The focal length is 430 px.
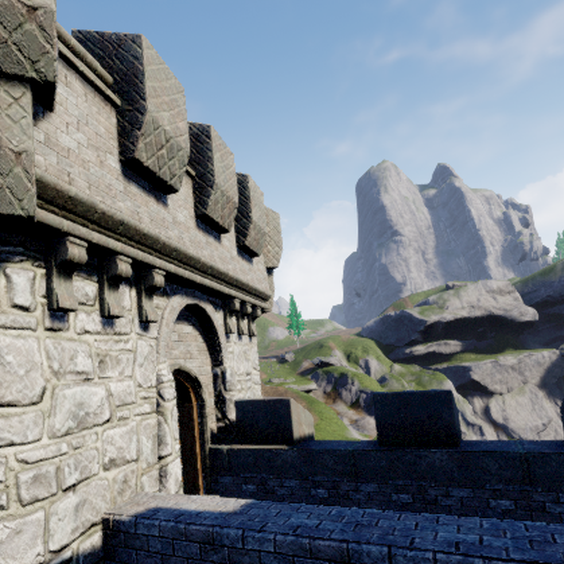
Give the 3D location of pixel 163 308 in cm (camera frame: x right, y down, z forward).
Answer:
(-218, 51, 763)

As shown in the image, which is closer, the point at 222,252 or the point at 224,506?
the point at 224,506

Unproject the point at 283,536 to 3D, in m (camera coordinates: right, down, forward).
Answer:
(0.00, 2.60, 4.17)

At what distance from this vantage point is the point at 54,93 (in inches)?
177

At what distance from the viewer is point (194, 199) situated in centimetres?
855

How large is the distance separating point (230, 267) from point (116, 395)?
4.97 m

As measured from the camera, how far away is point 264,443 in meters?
8.86

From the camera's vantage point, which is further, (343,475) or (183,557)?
(343,475)

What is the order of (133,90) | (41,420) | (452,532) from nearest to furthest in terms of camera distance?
(452,532), (41,420), (133,90)

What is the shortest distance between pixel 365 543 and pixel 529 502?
4.32 meters

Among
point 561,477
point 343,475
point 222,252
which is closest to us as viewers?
point 561,477

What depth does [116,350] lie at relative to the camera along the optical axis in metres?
6.00

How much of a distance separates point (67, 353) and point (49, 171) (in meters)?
2.12

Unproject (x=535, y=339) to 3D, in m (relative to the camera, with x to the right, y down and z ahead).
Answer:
(45.03, 11.03, 82.71)

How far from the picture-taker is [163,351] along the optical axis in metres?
7.25

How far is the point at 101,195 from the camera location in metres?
5.47

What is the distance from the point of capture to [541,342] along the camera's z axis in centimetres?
8220

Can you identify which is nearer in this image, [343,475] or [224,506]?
[224,506]

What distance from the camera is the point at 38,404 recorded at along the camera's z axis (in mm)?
4396

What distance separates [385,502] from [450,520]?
3.57 meters

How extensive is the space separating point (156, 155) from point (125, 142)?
0.51m

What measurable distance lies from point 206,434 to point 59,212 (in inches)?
239

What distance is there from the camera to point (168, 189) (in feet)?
23.3
